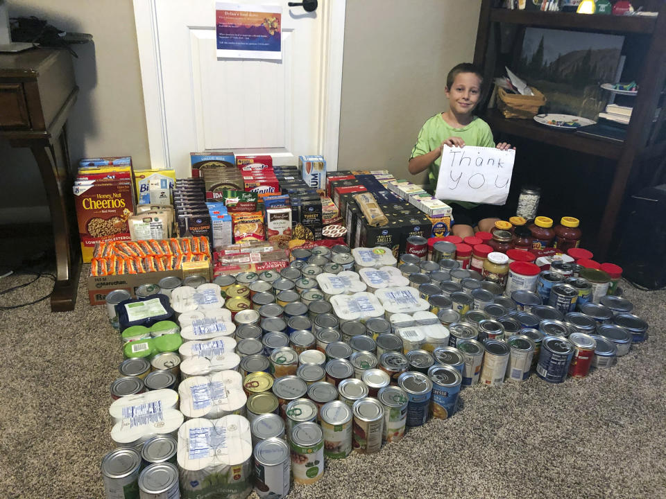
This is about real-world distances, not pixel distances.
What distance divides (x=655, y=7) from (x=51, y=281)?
8.94 feet

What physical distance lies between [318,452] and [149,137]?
174 cm

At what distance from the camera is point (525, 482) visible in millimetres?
1285

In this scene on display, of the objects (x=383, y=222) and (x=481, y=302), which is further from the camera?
(x=383, y=222)

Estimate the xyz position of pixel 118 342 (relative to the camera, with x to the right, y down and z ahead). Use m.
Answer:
(-0.70, 0.30, 1.72)

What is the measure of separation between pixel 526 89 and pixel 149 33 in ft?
5.78

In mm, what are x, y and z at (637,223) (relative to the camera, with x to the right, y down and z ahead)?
(1281, -109, 2201)

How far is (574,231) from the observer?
7.23 ft

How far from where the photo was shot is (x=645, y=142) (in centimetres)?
210

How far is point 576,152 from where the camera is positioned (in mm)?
2531

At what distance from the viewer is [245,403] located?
1269 millimetres

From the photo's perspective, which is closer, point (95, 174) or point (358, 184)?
point (95, 174)

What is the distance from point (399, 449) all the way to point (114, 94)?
1897 millimetres

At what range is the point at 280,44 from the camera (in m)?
2.44

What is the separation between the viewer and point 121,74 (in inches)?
89.4

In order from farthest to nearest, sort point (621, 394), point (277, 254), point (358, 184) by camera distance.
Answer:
1. point (358, 184)
2. point (277, 254)
3. point (621, 394)

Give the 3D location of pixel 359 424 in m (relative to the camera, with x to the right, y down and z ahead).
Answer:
(0.07, 0.43, 1.28)

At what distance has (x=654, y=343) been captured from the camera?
183 centimetres

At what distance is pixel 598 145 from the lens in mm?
2172

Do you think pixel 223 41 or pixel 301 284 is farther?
pixel 223 41

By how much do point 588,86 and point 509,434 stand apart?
179 centimetres

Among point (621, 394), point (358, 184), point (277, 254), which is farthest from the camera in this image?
point (358, 184)

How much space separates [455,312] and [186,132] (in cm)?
155
